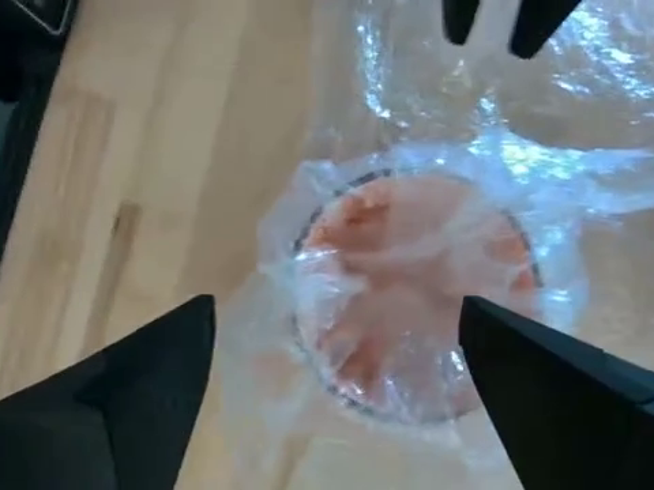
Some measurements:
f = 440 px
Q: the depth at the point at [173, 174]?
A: 0.241 m
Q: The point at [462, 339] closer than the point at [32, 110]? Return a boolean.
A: true
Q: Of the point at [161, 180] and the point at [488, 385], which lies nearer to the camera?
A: the point at [488, 385]
